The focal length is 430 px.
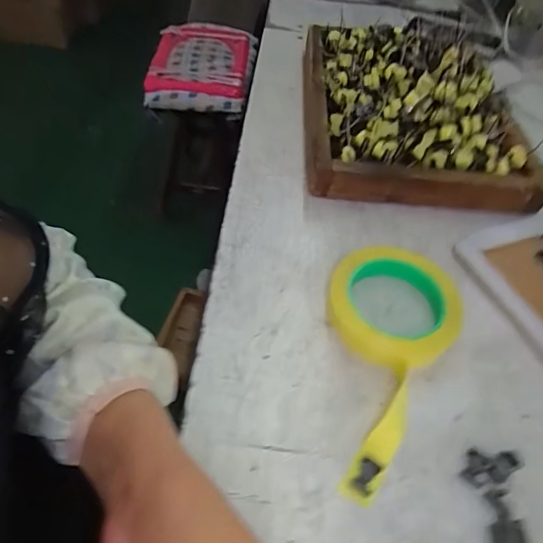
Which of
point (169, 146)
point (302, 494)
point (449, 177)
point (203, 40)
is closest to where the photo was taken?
point (302, 494)

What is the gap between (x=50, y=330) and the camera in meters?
0.284

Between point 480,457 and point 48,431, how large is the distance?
27.7 centimetres

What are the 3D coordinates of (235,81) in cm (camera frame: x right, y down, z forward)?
(-8.8, -46.4, 105.2)

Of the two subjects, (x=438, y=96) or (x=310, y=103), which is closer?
(x=438, y=96)

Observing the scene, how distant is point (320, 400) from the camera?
0.320 m

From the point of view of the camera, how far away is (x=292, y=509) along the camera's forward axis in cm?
27.2

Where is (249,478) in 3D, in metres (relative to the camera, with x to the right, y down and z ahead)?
(-0.014, 0.136, 0.282)

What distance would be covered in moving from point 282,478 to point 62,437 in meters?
0.139

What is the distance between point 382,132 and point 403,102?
0.045 metres

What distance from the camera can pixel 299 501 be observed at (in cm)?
27.6

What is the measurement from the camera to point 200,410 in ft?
1.015

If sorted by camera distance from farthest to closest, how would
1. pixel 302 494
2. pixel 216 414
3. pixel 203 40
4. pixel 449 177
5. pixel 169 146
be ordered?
pixel 169 146 > pixel 203 40 > pixel 449 177 > pixel 216 414 > pixel 302 494

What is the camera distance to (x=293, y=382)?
0.328 meters

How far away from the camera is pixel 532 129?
54.3 centimetres

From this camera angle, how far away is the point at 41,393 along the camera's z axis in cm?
24.8

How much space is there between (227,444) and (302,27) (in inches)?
25.94

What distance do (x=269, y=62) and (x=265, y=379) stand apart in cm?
54.0

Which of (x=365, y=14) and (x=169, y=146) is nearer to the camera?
(x=365, y=14)

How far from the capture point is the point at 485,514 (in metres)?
0.276

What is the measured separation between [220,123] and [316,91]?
100.1cm

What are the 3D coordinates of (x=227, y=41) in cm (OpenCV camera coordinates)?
(-12.1, -63.5, 118.6)

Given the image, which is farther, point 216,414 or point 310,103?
point 310,103
